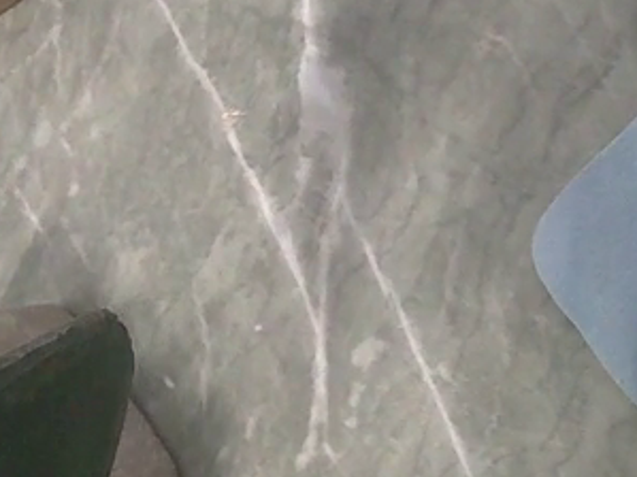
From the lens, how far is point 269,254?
8.06 inches

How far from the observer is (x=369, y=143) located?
18.5 cm

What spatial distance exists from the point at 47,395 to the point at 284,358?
89 mm

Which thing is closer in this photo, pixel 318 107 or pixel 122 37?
pixel 318 107

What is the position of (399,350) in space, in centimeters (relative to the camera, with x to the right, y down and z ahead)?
(1.7, 2.2, 18.4)

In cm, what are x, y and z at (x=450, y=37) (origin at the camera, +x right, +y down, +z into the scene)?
(2.5, -3.8, 17.0)

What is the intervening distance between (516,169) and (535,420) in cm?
4.6

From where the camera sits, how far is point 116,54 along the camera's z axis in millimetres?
232

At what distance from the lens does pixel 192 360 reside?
22.4 cm

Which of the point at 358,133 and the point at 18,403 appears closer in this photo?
the point at 18,403

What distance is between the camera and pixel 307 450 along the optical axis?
203 mm

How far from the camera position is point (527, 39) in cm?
16.0

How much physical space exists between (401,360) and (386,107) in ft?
0.166

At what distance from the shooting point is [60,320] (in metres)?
0.244

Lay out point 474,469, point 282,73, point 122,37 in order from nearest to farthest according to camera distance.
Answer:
point 474,469, point 282,73, point 122,37

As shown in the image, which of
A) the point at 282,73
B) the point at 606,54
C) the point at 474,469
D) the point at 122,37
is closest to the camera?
the point at 606,54

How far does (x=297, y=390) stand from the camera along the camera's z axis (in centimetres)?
20.3

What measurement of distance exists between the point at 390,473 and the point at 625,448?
5.2 cm

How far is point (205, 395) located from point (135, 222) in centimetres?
4.6

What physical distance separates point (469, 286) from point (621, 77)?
4.8 cm

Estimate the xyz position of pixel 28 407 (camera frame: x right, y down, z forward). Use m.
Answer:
(-0.034, 0.020, 0.115)

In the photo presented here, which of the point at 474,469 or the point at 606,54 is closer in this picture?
the point at 606,54

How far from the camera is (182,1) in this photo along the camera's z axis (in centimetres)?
21.6
